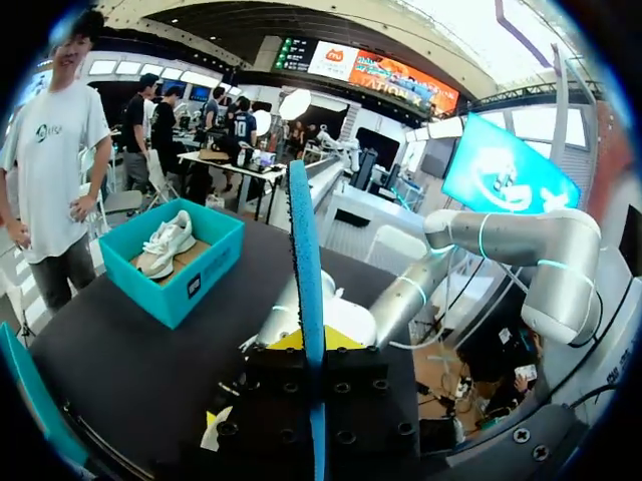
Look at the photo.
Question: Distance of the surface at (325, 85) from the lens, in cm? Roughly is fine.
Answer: 544 cm

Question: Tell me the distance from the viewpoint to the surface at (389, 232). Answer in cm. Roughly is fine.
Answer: 149 cm

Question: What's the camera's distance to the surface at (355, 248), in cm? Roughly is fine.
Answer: 287 cm

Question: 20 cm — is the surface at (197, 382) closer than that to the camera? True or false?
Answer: false

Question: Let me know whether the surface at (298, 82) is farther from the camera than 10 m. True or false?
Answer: false

